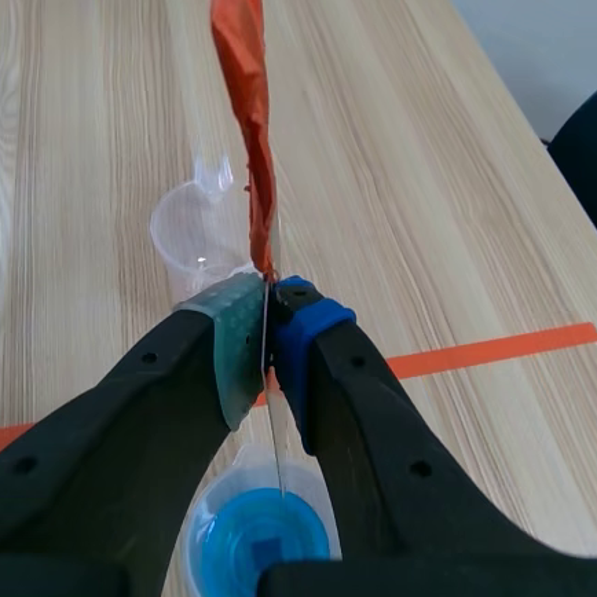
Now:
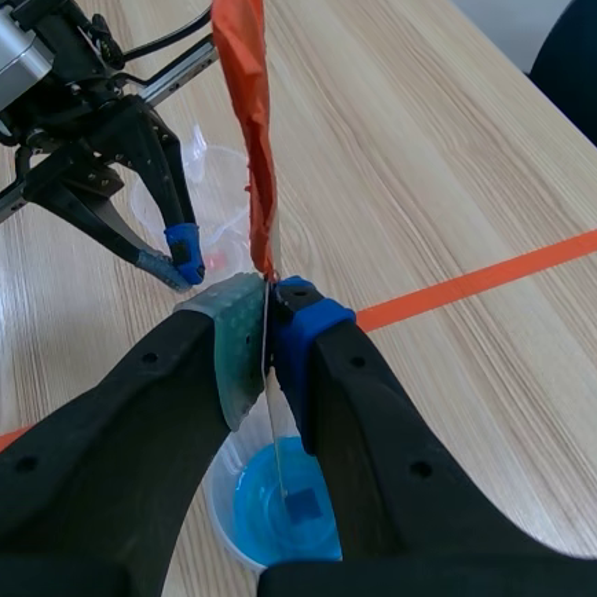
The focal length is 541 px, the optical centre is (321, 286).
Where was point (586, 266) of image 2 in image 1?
[573, 357]
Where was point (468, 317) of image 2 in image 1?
[454, 389]
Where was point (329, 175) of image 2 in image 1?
[343, 219]
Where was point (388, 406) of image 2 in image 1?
on the gripper
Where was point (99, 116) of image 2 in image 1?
moved
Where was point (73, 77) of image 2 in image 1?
moved
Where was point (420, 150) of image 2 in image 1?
[435, 210]
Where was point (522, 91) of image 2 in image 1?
[540, 166]
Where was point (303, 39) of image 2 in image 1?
[340, 71]
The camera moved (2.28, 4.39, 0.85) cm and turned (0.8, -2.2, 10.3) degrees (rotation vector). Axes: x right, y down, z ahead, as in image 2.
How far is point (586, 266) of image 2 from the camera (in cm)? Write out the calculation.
In image 1: (573, 357)
Lens distortion: small
Corrected for the turn = (573, 357) rotated by (-0.8, 2.2, -10.3) degrees = (609, 317)
Parallax in y = 317 - 266 = 51 px
Pixels from centre = 317 - 286 = 31 px
Depth = (focal length * move down - pixels from centre * move ahead) / parallax = (541 * 4.39 - 31 * 0.85) / 51 = (2374.99 - 26.35) / 51 = 2348.64 / 51 = 46.1 cm
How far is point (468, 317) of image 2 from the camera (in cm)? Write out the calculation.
In image 1: (454, 389)
Lens distortion: small
Corrected for the turn = (454, 389) rotated by (-0.8, 2.2, -10.3) degrees = (494, 370)
Parallax in y = 370 - 317 = 53 px
Pixels from centre = 370 - 286 = 84 px
Depth = (focal length * move down - pixels from centre * move ahead) / parallax = (541 * 4.39 - 84 * 0.85) / 53 = (2374.99 - 71.4) / 53 = 2303.59 / 53 = 43.5 cm
